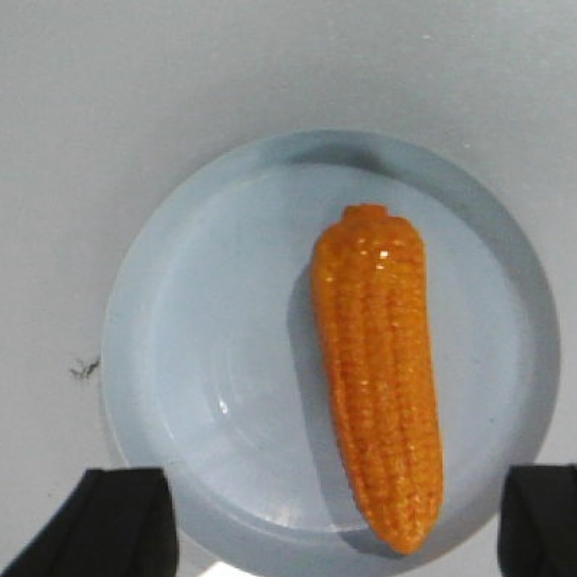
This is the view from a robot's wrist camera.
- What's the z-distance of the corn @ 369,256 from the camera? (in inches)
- about 10.1 inches
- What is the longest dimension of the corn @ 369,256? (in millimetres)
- about 131 millimetres
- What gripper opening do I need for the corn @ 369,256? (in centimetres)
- about 3.8 centimetres
